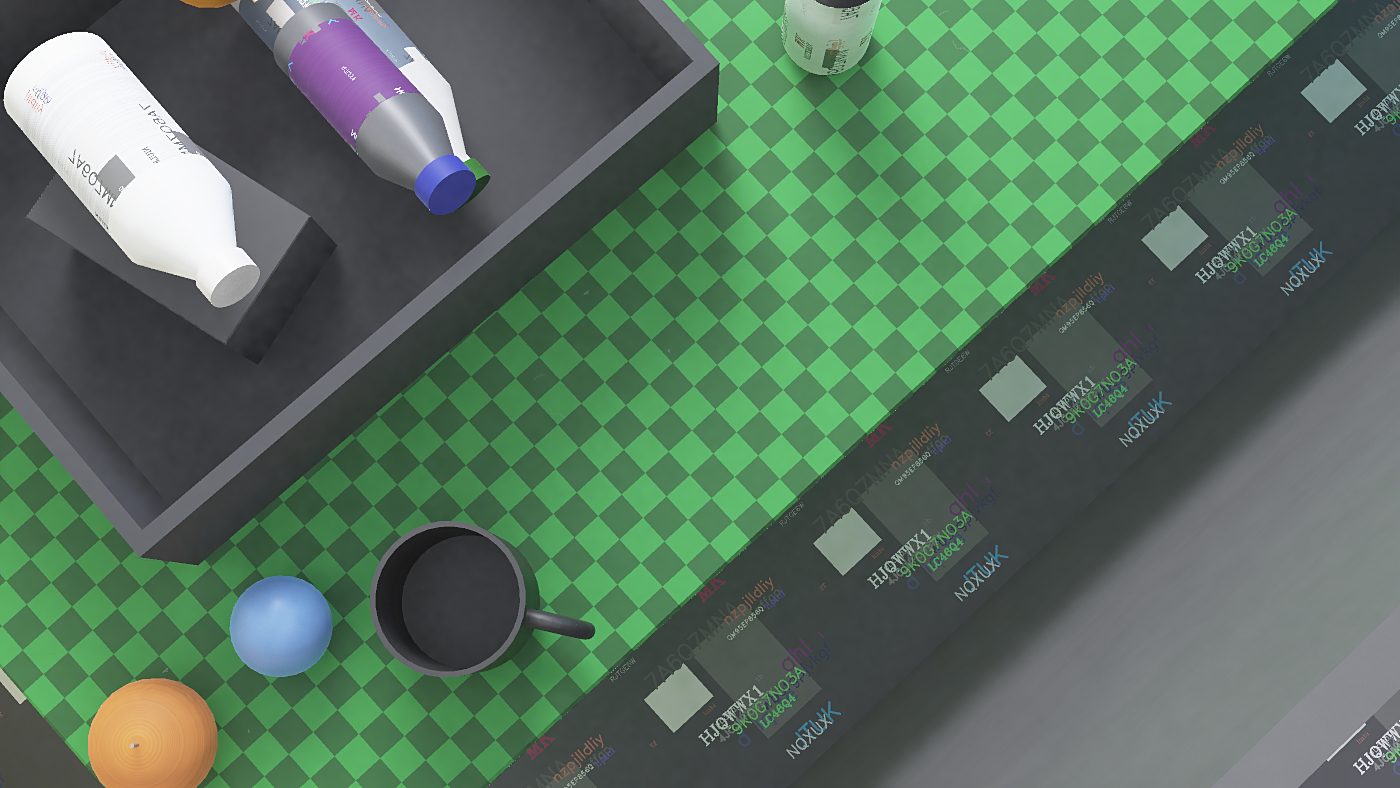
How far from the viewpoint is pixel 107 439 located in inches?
43.83

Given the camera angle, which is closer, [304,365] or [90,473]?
[90,473]

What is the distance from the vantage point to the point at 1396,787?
1.729 meters

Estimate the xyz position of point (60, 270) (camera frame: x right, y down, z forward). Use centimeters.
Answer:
(-37.6, -7.3, 114.2)

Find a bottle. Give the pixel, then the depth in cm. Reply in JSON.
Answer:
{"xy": [372, 105], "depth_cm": 101.8}

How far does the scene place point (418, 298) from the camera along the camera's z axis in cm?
102.2

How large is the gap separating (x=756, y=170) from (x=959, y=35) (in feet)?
0.484

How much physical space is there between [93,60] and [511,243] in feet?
0.779

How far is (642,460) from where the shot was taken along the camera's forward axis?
1133 mm

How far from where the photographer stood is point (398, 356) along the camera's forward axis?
3.469 feet

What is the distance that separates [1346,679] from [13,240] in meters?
0.811

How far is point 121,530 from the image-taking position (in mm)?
1007

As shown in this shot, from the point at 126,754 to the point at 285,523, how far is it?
0.522 feet

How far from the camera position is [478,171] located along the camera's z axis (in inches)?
43.57

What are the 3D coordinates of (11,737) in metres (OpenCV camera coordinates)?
(-0.613, 0.306, 1.730)

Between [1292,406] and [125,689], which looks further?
[1292,406]

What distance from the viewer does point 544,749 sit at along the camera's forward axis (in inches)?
68.12

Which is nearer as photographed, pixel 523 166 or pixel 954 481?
pixel 523 166
